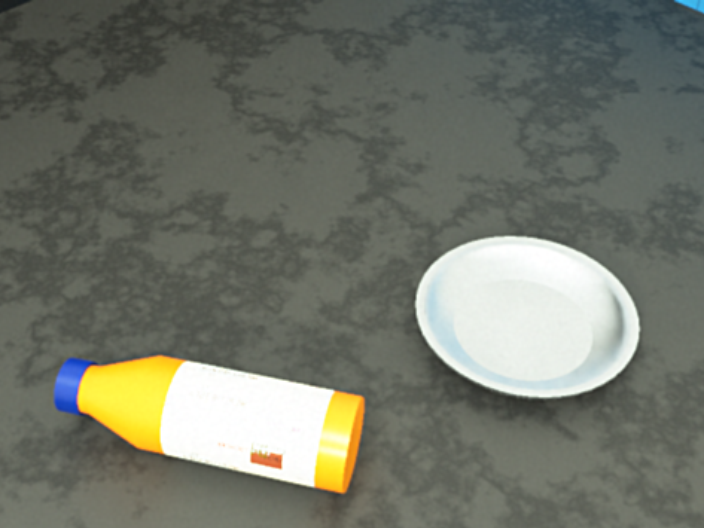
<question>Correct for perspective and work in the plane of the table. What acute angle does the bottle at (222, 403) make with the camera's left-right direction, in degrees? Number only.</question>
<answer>13</answer>
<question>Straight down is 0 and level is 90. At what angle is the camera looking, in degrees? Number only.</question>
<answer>46</answer>
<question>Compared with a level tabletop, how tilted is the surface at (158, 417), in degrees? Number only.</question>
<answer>51</answer>
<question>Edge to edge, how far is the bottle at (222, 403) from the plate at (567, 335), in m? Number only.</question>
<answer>0.062</answer>
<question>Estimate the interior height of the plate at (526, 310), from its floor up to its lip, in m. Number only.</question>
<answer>0.015</answer>
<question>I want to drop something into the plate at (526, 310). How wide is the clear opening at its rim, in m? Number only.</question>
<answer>0.123</answer>
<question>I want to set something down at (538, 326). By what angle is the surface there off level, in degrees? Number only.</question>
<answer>0</answer>
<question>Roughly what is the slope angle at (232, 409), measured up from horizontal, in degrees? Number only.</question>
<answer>25</answer>
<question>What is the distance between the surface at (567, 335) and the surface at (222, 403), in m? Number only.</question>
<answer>0.224</answer>
